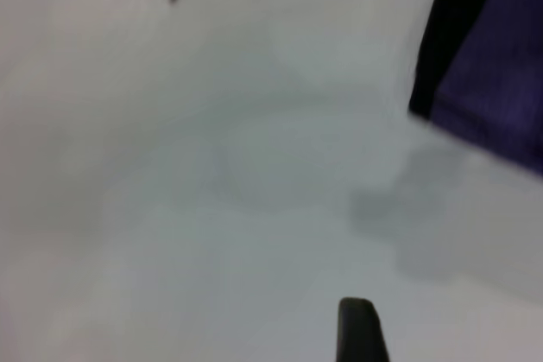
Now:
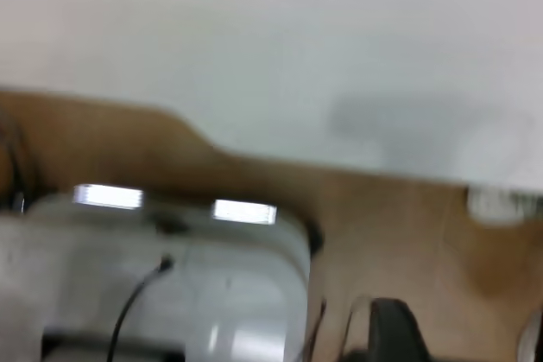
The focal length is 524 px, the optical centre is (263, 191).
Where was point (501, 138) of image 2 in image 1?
out of view
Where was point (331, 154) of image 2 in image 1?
out of view
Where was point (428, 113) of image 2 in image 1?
out of view
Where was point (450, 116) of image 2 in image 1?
out of view
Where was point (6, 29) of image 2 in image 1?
[18, 320]
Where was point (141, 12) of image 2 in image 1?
[184, 351]
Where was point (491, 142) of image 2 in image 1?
out of view
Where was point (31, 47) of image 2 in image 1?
[45, 348]
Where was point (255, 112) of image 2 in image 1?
out of view
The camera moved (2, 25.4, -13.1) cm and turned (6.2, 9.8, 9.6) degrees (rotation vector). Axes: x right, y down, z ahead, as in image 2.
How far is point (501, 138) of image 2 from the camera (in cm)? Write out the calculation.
Same point in image 1: out of view, so can't triangulate
Estimated depth ≈ 38.2 cm
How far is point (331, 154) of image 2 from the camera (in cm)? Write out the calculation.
Same point in image 1: out of view, so can't triangulate
Estimated depth ≈ 39.5 cm
